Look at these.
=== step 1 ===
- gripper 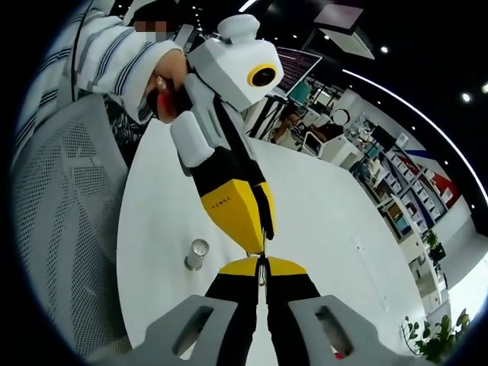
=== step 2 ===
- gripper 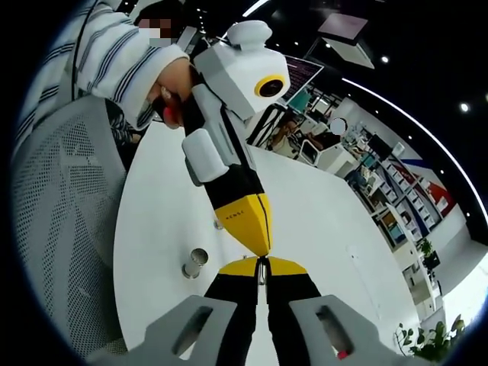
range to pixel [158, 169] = 29 cm.
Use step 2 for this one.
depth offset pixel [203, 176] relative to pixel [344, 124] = -191 cm.
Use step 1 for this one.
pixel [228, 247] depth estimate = 24 cm.
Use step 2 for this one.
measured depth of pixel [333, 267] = 34 cm.
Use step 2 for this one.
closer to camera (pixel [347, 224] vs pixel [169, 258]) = Pixel [169, 258].
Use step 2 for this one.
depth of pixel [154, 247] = 18 cm.
